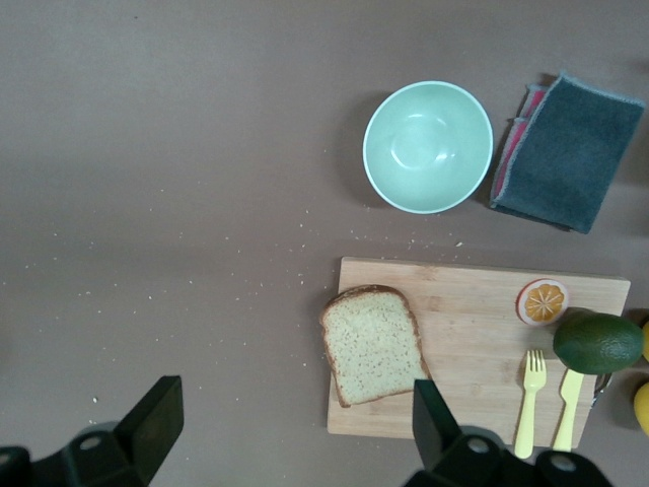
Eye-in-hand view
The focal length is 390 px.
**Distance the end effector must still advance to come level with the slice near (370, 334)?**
0.270 meters

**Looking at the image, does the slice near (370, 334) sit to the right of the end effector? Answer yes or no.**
yes

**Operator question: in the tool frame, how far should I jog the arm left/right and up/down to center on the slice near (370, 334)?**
0.062 meters to the right; 0.072 meters down

